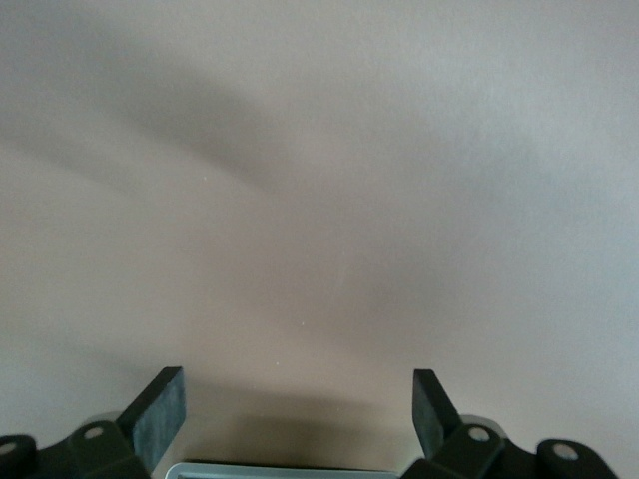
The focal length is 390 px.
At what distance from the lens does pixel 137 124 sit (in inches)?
9.71

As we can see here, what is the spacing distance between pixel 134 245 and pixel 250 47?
0.552 feet

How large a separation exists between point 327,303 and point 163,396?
21.1cm

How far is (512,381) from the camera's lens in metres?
0.402

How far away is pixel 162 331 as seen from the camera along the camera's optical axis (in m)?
0.340

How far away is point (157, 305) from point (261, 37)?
22.5cm

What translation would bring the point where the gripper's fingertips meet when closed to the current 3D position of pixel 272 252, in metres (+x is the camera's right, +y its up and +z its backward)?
(-0.029, 0.055, -0.139)

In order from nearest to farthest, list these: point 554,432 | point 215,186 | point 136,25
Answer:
point 136,25
point 215,186
point 554,432

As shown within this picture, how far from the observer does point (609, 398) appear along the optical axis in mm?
426

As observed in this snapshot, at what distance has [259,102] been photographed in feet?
0.799

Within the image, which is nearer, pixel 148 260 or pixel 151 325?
pixel 148 260

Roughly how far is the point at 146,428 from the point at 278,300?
212 mm

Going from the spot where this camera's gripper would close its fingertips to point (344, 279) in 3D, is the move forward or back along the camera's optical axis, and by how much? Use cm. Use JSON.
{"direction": "forward", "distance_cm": 15.7}

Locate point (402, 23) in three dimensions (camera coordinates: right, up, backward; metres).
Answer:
(0.047, 0.129, -0.225)

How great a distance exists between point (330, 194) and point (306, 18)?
0.112 meters

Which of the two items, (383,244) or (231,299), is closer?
(383,244)

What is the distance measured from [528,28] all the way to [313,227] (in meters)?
0.186

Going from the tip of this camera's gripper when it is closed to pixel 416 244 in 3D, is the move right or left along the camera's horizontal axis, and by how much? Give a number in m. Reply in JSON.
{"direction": "right", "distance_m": 0.085}

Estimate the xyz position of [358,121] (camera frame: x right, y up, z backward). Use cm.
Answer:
(2.4, 8.0, -25.3)

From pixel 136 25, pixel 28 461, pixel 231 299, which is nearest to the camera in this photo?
pixel 28 461

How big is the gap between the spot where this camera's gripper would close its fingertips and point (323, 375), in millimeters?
228

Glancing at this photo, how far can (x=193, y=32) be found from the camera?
221 millimetres

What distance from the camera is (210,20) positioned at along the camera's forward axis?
21.9cm

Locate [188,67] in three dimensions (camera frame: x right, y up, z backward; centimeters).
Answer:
(-8.1, 10.6, -23.1)

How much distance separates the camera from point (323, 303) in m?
0.333

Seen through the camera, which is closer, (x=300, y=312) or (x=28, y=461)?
(x=28, y=461)

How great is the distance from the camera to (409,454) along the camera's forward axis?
1.532 feet
